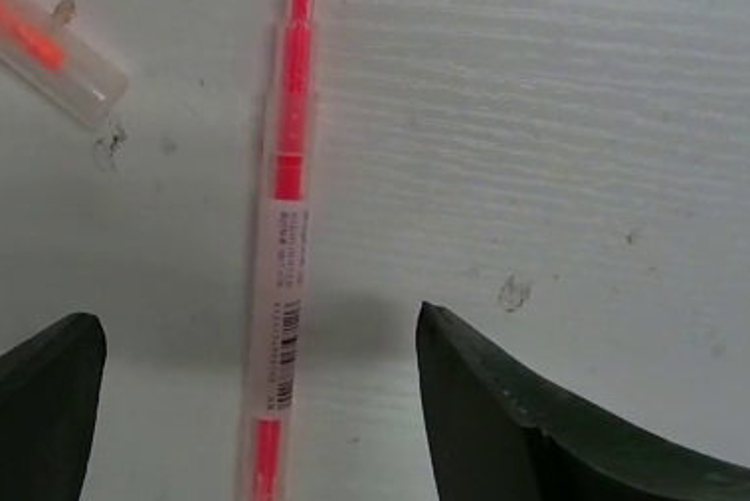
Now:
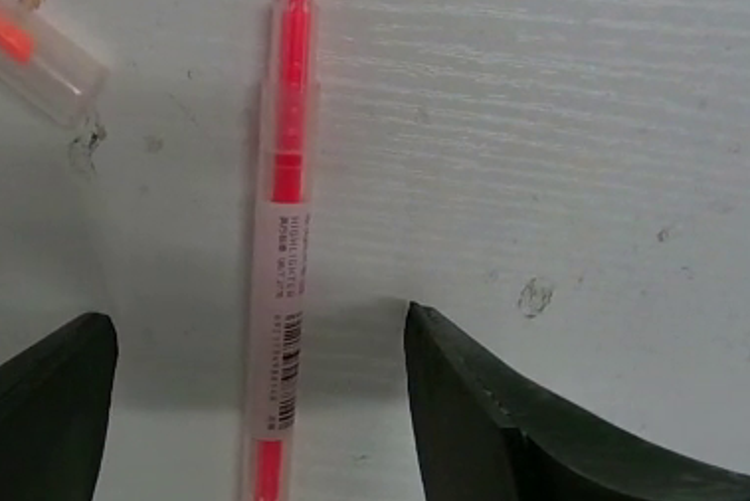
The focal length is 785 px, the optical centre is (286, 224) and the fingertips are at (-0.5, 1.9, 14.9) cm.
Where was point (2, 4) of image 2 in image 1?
[38, 19]
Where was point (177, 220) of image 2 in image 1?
[187, 215]
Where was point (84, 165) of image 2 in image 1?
[105, 164]
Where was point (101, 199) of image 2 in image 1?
[120, 195]
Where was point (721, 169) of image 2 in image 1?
[684, 177]
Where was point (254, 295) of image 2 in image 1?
[257, 284]
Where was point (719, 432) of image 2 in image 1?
[686, 423]
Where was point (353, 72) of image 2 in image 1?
[348, 84]
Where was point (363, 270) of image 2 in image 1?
[356, 264]
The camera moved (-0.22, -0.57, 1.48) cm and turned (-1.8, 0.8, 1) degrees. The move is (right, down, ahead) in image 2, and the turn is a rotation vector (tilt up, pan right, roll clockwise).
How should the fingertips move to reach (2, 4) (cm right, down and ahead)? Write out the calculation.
Match in image 1: (38, 19)
Lens distortion: small
With the camera's turn undone = (38, 19) rotated by (1.8, -0.8, -1) degrees = (20, -4)
Shift in x = 20 - 2 = 18 px
Pixels from centre = 20 - 286 = -266 px
Depth = (focal length * move right - pixels from centre * move ahead) / shift = (785 * (-0.22) - (-266) * 1.48) / 18 = (-172.7 - (-393.68)) / 18 = 220.98 / 18 = 12.3 cm
Right of the camera = (x - centre x) * depth / focal length = (2 - 286) * 12.3 / 785 = -4.4 cm
Down from the camera = (y - centre y) * depth / focal length = (4 - 224) * 12.3 / 785 = -3.4 cm
Offset = (right, down, depth) - fingertips = (-4.4, -3.4, 12.3) - (-0.5, 1.9, 14.9) = (-3.9, -5.3, -2.6) cm
Between the fingers? no
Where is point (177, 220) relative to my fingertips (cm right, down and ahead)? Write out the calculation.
Match in image 1: (187, 215)
Lens distortion: small
With the camera's turn undone = (187, 215) rotated by (1.8, -0.8, -1) degrees = (175, 192)
Shift in y = 192 - 220 = -28 px
Pixels from centre = 192 - 224 = -32 px
Depth = (focal length * move down - pixels from centre * move ahead) / shift = (785 * (-0.57) - (-32) * 1.48) / (-28) = (-447.45 - (-47.36)) / (-28) = -400.09 / (-28) = 14.3 cm
Right of the camera = (x - centre x) * depth / focal length = (177 - 286) * 14.3 / 785 = -2.0 cm
Down from the camera = (y - centre y) * depth / focal length = (220 - 224) * 14.3 / 785 = -0.1 cm
Offset = (right, down, depth) - fingertips = (-2.0, -0.1, 14.3) - (-0.5, 1.9, 14.9) = (-1.5, -2.0, -0.6) cm
Between the fingers? maybe
